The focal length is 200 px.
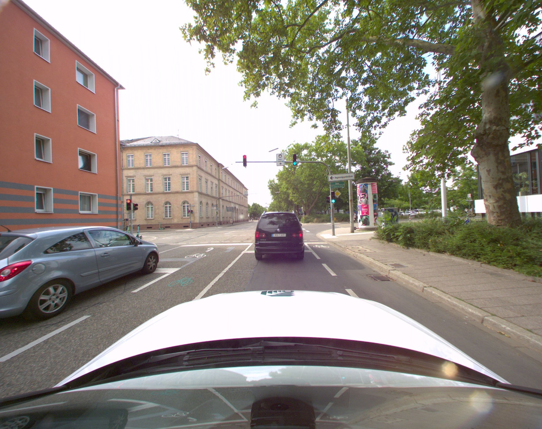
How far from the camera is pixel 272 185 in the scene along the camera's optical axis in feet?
195

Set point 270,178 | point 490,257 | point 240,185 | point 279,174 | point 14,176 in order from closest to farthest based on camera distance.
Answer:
point 490,257
point 14,176
point 279,174
point 270,178
point 240,185

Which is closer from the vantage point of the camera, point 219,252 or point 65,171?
point 219,252

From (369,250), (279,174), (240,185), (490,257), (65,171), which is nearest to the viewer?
(490,257)

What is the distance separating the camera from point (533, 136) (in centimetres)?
534

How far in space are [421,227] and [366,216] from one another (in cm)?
852

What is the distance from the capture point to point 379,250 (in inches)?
310

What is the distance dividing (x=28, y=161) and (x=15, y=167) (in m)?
0.65

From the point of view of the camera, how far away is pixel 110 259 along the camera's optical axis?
14.3 feet

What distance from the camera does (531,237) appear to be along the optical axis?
15.3ft

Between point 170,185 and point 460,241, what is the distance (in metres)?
36.2

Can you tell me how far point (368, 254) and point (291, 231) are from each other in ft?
9.76

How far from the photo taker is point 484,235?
4.82 m

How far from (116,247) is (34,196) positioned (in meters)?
10.7

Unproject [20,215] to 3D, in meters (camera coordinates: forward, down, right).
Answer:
(9.83, 0.09, -12.31)

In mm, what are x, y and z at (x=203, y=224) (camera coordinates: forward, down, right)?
(34897, 1927, -12276)

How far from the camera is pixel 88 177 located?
13507 millimetres

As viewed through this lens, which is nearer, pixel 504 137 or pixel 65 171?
pixel 504 137

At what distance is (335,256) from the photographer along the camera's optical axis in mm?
7660

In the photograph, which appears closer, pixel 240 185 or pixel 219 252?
pixel 219 252

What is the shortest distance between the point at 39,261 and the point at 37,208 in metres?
11.5

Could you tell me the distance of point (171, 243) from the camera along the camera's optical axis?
13.5m

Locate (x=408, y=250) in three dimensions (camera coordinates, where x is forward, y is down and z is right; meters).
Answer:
(7.34, 1.33, 4.84)
